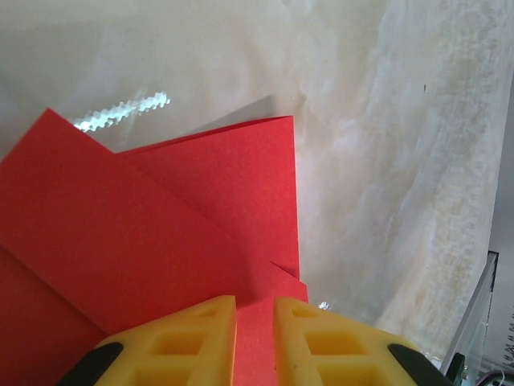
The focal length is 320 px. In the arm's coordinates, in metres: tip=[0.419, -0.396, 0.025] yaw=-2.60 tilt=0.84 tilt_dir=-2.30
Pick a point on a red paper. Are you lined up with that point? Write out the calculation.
Red paper: at (233, 172)
Spot straight below the gripper: (250, 308)
Error right in the image ~ -0.007 m
Error up in the image ~ 0.041 m
Image right, in the arm's axes = (cos(yaw), sin(yaw)) = (cos(-2.60), sin(-2.60)) = (-0.857, -0.516)
Image up, in the arm's axes = (-sin(yaw), cos(yaw)) = (0.516, -0.857)
Move = error right * image right + error up * image up = -0.007 * (-0.857, -0.516) + 0.041 * (0.516, -0.857) = (0.027, -0.032) m
Target = tip + move = (0.419, -0.396) + (0.027, -0.032) = (0.446, -0.428) m
Length of the move = sqrt(0.027**2 + (-0.032)**2) = 0.042 m
Lined up (within 0.02 m)? 0.042 >= 0.02, so no
